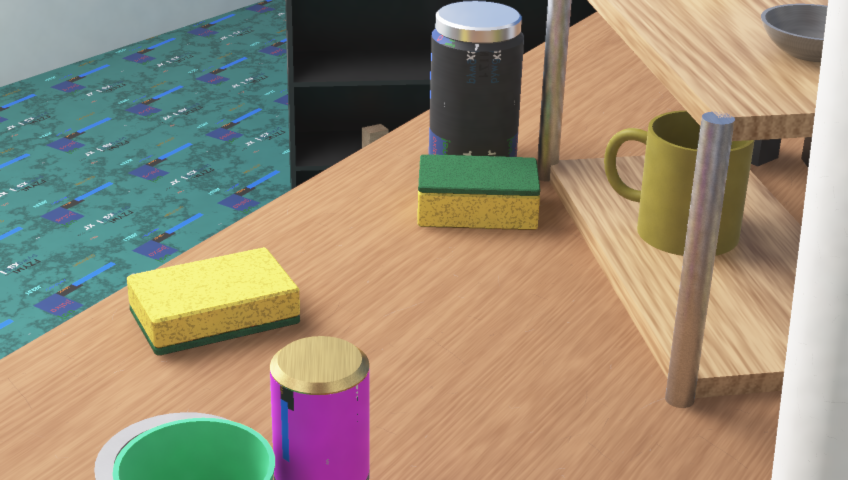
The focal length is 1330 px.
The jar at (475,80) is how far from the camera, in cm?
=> That's 116.1 cm.
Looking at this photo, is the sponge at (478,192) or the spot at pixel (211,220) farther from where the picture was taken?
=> The spot at pixel (211,220) is farther.
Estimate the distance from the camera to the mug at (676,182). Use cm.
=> Approximately 104.0 cm.
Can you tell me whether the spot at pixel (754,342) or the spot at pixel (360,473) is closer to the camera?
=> The spot at pixel (360,473), it seems.
